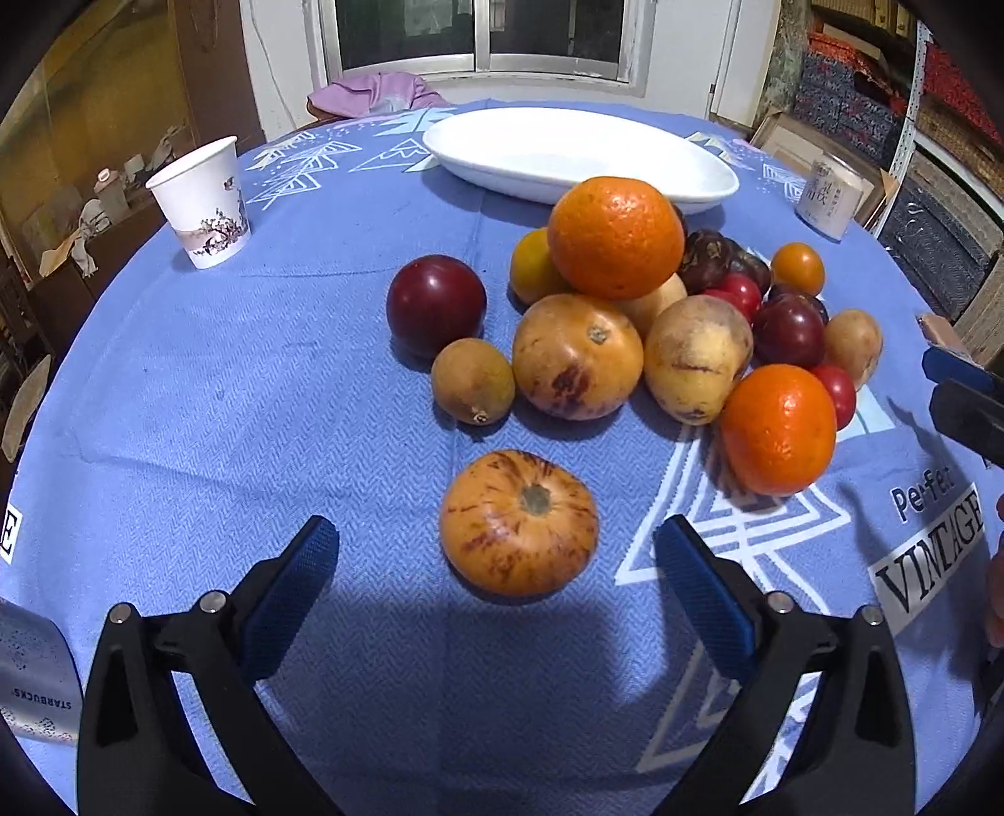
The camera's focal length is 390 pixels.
(1) Can you estimate how wide the lone streaked fruit actually is?
Solution: 1.5 in
(2) How far is the blue cloth from where the picture was taken?
Solution: 5.7 in
(3) Estimate how far from the lens the lone streaked fruit is.
Solution: 3.4 in
